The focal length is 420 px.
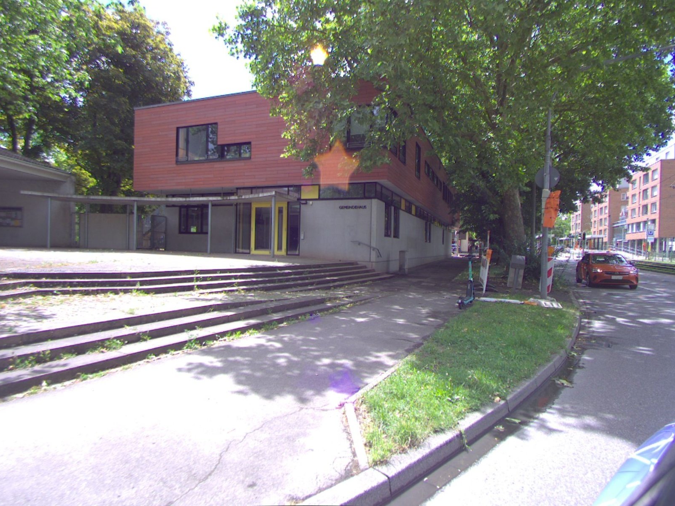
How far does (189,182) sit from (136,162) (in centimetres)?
388

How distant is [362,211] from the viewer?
18493 mm

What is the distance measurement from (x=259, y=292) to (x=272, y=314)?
2369 mm

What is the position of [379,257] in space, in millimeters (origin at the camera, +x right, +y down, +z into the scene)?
(1814, 175, 18640)

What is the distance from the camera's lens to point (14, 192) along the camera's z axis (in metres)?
21.8

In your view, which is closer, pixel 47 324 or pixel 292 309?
pixel 47 324

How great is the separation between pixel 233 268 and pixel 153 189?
13597 millimetres

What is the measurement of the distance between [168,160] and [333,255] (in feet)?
33.5

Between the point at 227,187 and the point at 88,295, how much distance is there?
1439cm

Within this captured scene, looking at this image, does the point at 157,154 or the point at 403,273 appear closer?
the point at 403,273

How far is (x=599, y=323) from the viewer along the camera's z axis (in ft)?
30.1

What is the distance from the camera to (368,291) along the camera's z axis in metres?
11.9

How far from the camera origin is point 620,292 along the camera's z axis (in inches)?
623

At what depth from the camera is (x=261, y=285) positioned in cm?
1026

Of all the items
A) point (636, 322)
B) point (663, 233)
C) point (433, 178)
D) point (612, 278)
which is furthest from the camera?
point (663, 233)

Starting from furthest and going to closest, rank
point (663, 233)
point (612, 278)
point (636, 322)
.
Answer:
point (663, 233), point (612, 278), point (636, 322)

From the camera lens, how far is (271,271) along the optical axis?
12.0 metres

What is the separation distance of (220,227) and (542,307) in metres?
17.5

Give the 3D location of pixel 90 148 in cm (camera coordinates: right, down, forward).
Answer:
(-1405, -576, 2286)

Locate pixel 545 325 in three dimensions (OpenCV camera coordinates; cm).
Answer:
(364, 123, 766)

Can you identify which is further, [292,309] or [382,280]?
[382,280]

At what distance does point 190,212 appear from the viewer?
26.1 meters

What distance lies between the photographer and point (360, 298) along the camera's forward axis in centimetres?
1031
